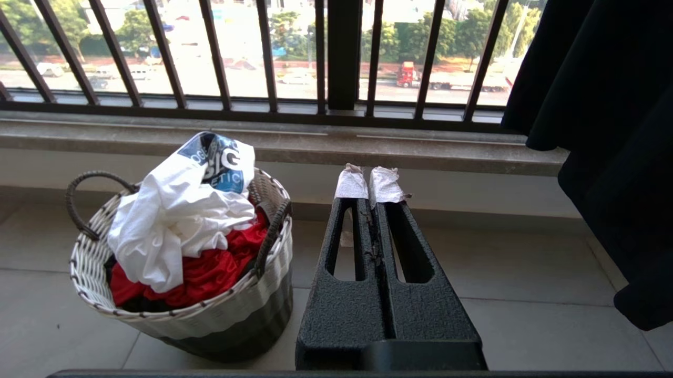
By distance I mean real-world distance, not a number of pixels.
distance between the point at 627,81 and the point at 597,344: 67.6 cm
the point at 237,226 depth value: 56.1 cm
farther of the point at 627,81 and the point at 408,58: the point at 408,58
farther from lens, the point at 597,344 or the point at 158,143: the point at 158,143
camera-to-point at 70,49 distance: 83.0 cm
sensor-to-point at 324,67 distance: 83.7 cm
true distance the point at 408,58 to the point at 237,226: 57.9 cm
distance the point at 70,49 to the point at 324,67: 62.9 cm
